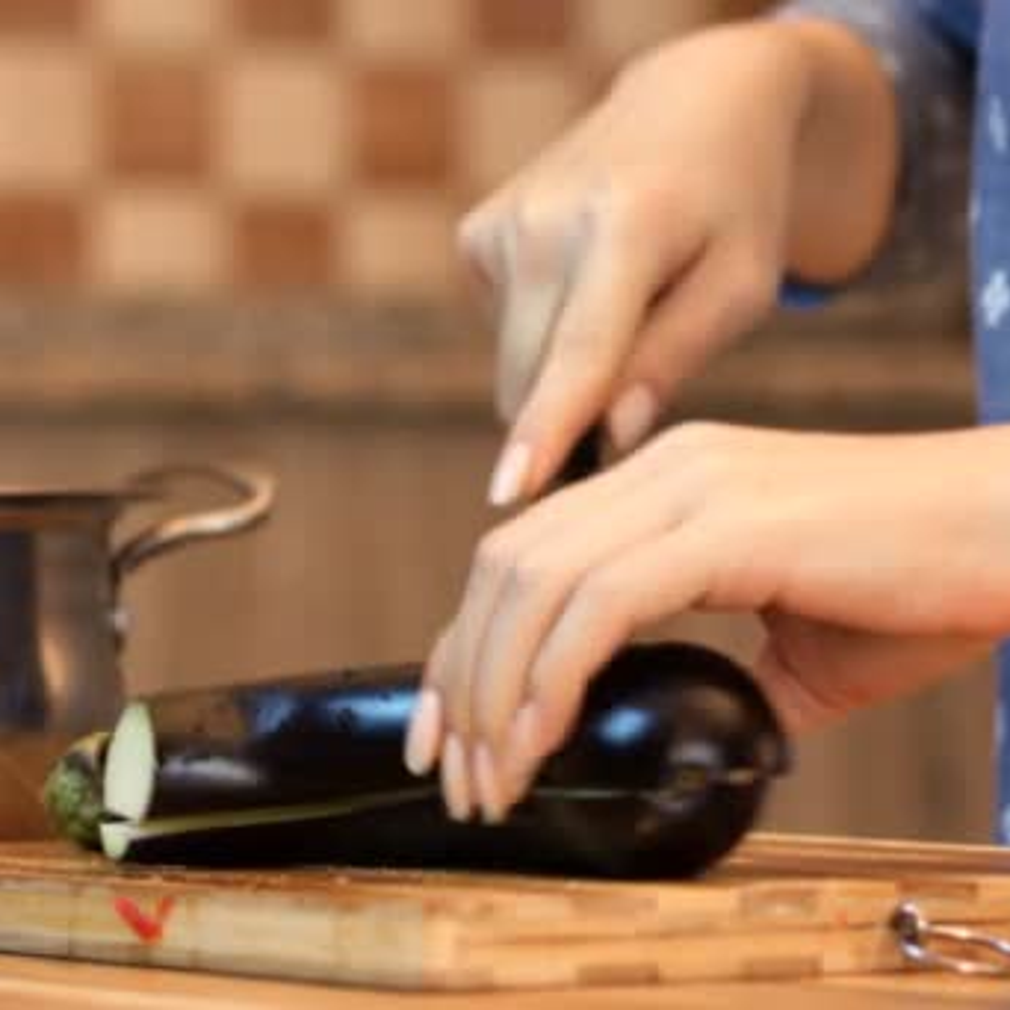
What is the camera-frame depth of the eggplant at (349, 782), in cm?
124.5
